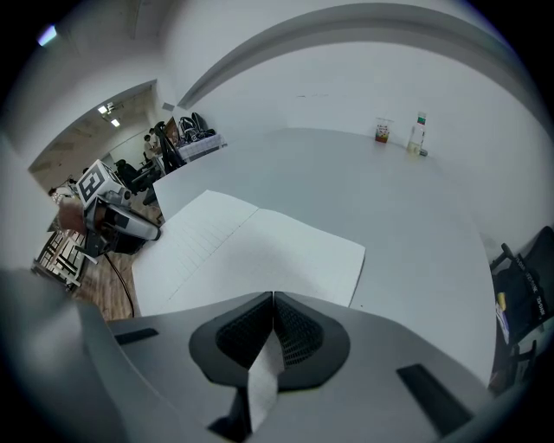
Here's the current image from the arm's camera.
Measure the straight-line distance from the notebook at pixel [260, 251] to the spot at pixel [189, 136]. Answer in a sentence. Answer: The distance separating the notebook at pixel [260, 251] and the spot at pixel [189, 136] is roughly 2029 mm.
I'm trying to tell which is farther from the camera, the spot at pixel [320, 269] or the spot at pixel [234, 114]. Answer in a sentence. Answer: Depth comparison of the spot at pixel [320, 269] and the spot at pixel [234, 114]: the farther is the spot at pixel [234, 114].
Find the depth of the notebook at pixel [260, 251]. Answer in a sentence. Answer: The notebook at pixel [260, 251] appears at a camera distance of 151 mm.
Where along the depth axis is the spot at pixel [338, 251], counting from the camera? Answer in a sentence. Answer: The camera's distance to the spot at pixel [338, 251] comes out to 136 mm.
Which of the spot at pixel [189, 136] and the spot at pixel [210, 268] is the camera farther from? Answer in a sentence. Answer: Ranking the spot at pixel [189, 136] and the spot at pixel [210, 268] by depth, the farther comes out as the spot at pixel [189, 136].
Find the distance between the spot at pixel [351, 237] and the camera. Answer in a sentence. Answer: The spot at pixel [351, 237] has a depth from the camera of 148 mm.
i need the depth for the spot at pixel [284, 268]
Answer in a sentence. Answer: Looking through the camera, the spot at pixel [284, 268] is about 132 mm away.
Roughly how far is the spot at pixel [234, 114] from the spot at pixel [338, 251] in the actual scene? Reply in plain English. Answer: Straight-line distance, the spot at pixel [234, 114] to the spot at pixel [338, 251]: 1630 mm.
